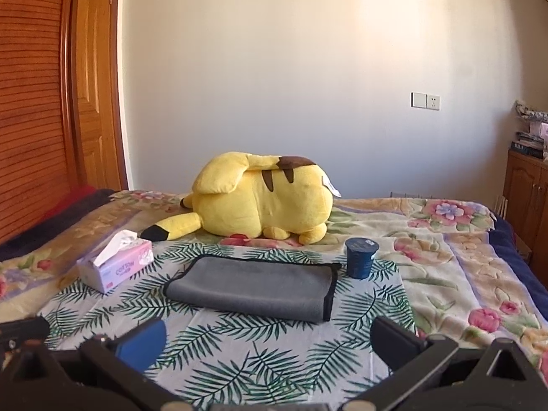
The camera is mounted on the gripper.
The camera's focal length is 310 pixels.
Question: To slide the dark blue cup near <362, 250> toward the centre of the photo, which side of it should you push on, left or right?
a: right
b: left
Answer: a

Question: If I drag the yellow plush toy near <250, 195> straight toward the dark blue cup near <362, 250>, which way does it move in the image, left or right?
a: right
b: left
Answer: a

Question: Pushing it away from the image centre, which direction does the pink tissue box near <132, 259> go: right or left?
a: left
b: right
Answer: a

